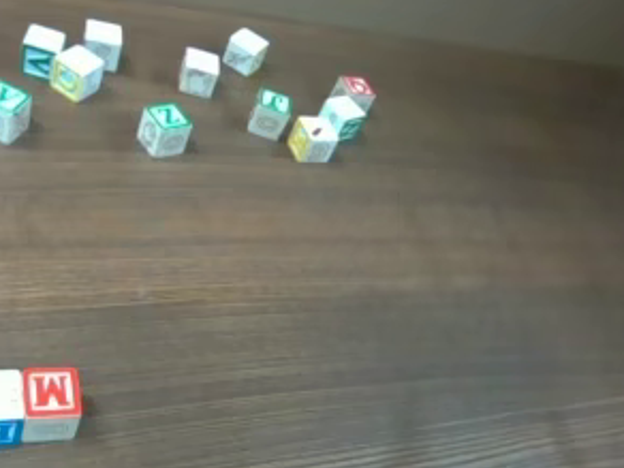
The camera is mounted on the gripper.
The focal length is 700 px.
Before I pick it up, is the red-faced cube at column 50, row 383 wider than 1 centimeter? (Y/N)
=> Y
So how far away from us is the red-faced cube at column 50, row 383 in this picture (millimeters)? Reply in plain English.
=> Seen from the camera, the red-faced cube at column 50, row 383 lies at a depth of 381 millimeters.
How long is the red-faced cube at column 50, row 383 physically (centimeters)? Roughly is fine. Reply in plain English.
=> Lengthwise, the red-faced cube at column 50, row 383 comes in at around 4 centimeters.
